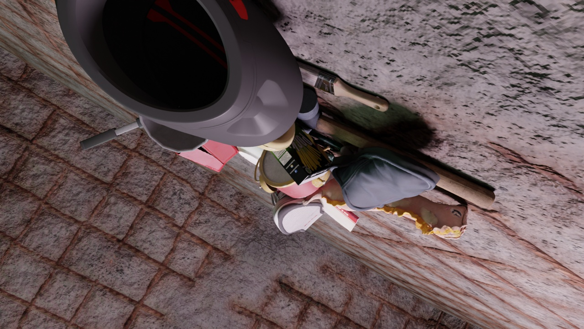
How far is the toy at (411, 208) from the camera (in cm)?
74.5
